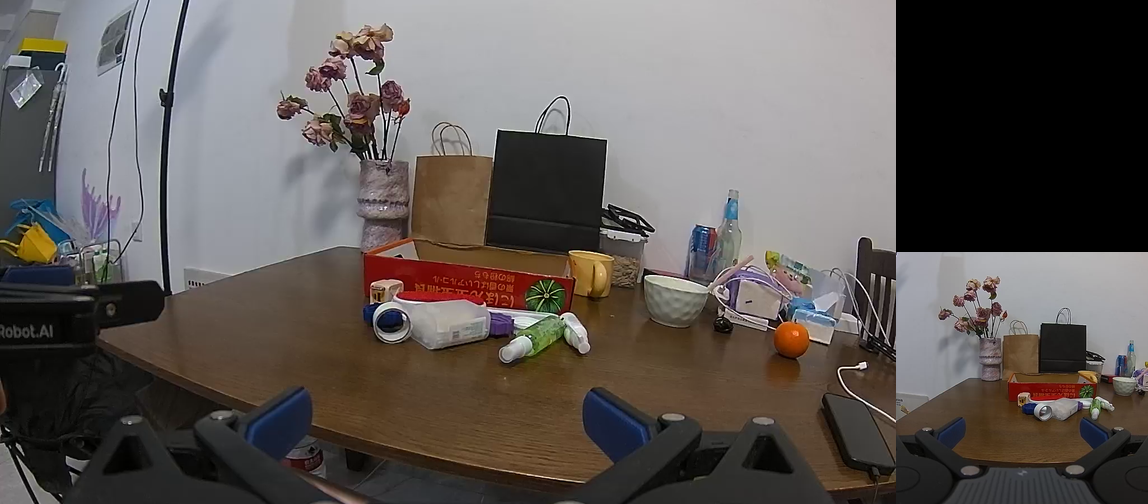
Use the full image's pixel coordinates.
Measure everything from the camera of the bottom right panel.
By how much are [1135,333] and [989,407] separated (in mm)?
1043

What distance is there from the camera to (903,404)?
121.0 centimetres

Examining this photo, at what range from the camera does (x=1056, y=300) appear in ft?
3.32

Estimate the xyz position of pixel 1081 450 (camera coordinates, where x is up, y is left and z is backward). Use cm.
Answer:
(-15.1, -12.3, -33.3)

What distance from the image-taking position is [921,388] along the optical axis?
118.2 cm

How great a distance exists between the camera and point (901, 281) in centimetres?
104.3

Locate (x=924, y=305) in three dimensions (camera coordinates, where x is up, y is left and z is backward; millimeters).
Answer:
(512, 697, -1071)

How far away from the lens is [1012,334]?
1066 millimetres

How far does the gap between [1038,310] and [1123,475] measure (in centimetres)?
108.1

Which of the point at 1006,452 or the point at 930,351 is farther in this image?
the point at 930,351

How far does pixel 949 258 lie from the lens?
99.6cm

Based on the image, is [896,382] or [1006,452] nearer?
[1006,452]

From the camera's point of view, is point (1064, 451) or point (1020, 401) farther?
point (1020, 401)

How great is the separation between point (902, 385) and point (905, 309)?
59.3 cm

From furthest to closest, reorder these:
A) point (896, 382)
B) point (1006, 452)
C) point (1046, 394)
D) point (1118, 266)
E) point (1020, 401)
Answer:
point (896, 382)
point (1118, 266)
point (1046, 394)
point (1020, 401)
point (1006, 452)

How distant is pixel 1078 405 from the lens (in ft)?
1.80

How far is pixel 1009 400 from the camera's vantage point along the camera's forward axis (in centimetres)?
65.4

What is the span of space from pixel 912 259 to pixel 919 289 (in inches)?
13.03

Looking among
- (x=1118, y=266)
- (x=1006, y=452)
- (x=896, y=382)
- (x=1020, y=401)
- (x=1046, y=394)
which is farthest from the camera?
(x=896, y=382)

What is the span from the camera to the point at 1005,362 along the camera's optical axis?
1.06 metres

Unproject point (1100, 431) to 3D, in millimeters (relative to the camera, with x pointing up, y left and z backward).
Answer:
(-36, -52, -107)

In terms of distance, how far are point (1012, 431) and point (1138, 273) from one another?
1326 mm

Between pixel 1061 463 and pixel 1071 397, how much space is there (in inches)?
14.70
